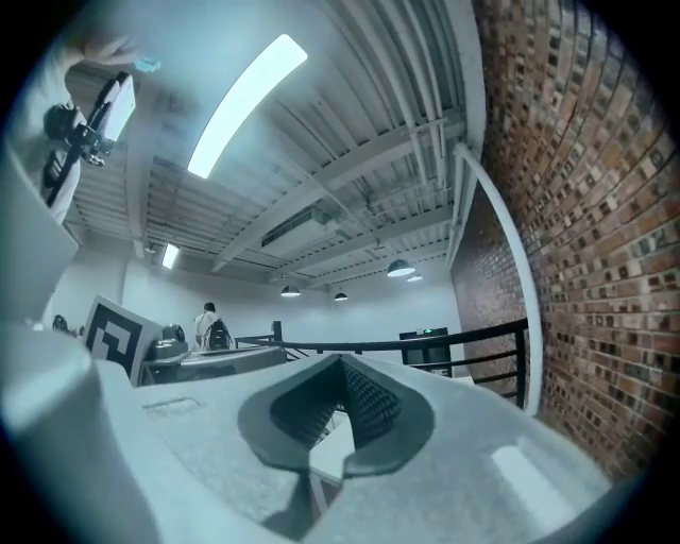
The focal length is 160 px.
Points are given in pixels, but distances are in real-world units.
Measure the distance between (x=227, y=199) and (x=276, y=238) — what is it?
1.04 metres

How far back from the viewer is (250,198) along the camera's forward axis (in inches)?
81.86

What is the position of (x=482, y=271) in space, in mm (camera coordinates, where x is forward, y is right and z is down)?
(1987, 2140, -36)

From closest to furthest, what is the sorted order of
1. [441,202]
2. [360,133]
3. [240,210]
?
1. [360,133]
2. [240,210]
3. [441,202]

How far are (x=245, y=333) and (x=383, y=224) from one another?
4.76 meters

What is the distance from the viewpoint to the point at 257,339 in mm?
3193

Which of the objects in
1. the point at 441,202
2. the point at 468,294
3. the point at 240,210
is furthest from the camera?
the point at 468,294

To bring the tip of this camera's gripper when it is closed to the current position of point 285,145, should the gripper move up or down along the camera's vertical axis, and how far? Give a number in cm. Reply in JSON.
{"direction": "up", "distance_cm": 147.1}

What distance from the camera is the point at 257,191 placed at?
2.00 meters

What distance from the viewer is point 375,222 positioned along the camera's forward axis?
322.5 centimetres

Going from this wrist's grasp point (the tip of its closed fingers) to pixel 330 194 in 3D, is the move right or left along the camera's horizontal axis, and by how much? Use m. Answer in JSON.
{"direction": "left", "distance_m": 0.128}

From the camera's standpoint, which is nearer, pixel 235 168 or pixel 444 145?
pixel 444 145

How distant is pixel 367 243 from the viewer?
3523 mm

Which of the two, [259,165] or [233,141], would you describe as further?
[259,165]

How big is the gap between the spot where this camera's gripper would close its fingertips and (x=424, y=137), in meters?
1.91

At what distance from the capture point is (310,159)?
5.498 ft

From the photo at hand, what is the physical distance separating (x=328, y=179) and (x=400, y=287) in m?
5.41

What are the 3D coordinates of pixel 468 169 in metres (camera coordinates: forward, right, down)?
(1.332, 1.405, -1.170)

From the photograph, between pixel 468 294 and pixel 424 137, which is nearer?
pixel 424 137

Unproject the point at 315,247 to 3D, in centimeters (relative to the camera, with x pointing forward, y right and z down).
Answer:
(402.6, -70.0, -68.5)

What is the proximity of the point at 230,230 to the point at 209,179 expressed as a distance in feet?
4.23

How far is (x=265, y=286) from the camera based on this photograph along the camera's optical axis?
5.08 meters

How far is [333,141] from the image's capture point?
1483mm

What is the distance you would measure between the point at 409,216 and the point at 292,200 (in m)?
2.33

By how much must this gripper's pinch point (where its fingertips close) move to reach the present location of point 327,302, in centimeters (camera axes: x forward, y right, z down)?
(663.8, -61.8, 116.3)

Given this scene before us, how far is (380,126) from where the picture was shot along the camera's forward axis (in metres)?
1.33

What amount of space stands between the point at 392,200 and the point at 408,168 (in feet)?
2.25
